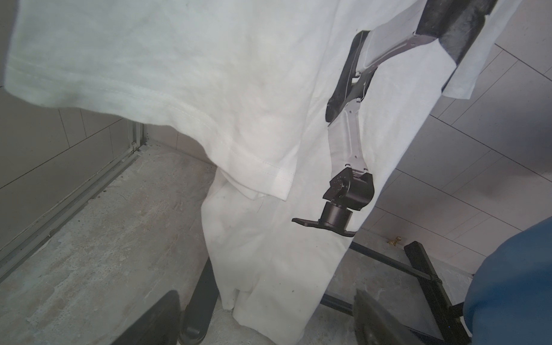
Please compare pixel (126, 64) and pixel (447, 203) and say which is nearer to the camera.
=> pixel (126, 64)
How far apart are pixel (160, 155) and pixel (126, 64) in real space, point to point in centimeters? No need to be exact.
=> roughly 43 cm
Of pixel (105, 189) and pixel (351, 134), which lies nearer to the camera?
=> pixel (351, 134)
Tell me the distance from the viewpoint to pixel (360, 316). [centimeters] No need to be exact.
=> roughly 9 cm
